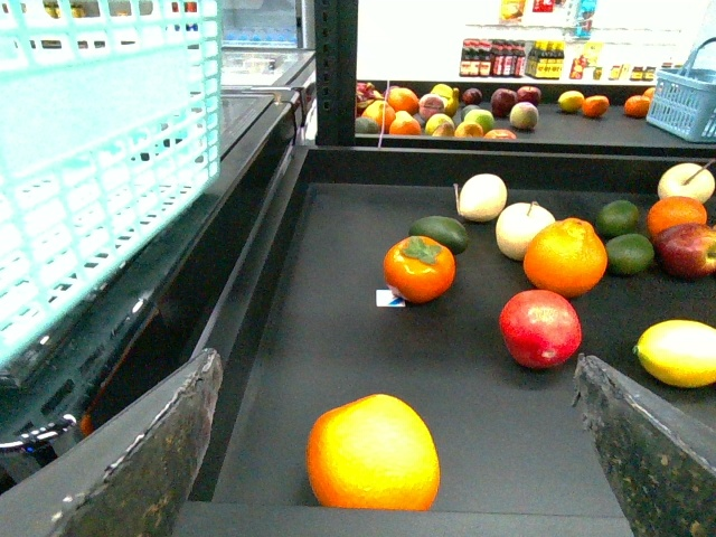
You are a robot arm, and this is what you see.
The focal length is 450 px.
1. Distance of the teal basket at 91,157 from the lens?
246 millimeters
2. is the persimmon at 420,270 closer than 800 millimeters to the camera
yes
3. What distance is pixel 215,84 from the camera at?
375 millimeters
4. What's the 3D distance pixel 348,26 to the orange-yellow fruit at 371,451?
1107 millimeters
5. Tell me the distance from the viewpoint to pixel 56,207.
235 millimeters
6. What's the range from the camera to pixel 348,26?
1127 millimeters
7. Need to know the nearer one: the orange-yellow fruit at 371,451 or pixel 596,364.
pixel 596,364
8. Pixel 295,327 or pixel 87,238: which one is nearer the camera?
pixel 87,238
